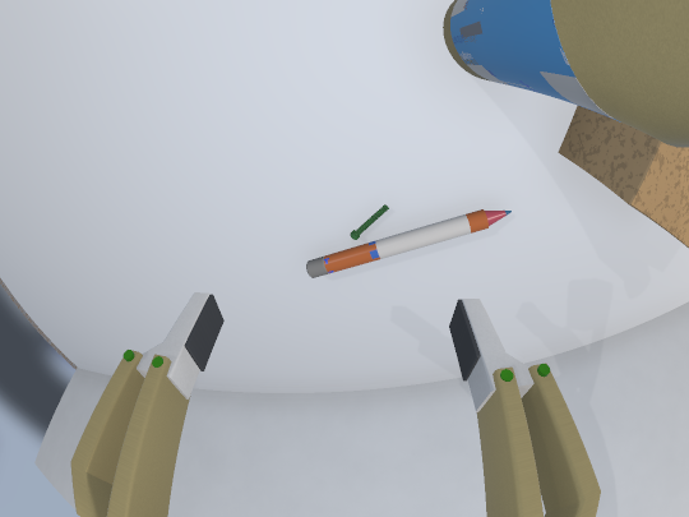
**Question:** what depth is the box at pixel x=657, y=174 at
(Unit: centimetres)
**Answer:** 6.9 cm.

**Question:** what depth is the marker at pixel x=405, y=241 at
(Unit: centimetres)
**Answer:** 17.4 cm.

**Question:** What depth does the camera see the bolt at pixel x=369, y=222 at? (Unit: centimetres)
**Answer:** 17.6 cm.

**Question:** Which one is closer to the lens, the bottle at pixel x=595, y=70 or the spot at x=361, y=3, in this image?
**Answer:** The bottle at pixel x=595, y=70.

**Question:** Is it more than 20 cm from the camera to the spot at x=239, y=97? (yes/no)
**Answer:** No.

